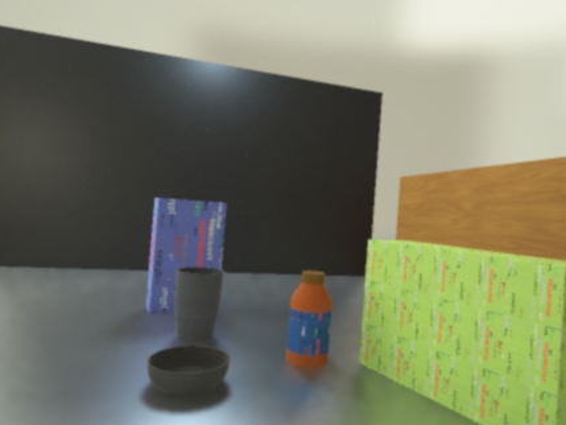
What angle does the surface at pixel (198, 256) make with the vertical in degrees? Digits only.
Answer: 0
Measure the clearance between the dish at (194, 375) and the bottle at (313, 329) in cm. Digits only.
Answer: 9
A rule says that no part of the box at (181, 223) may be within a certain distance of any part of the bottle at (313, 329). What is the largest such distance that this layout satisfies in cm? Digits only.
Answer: 25
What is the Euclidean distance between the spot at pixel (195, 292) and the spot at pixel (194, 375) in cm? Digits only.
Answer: 18
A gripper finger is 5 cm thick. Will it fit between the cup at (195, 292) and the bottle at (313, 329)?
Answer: yes
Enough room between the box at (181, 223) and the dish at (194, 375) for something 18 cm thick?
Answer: yes
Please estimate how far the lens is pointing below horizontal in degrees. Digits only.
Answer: 0
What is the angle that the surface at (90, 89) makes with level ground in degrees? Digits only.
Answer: 90
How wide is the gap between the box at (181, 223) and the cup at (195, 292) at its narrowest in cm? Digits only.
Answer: 11
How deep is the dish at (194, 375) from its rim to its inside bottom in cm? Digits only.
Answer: 2
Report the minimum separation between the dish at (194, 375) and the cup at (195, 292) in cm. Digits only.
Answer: 9
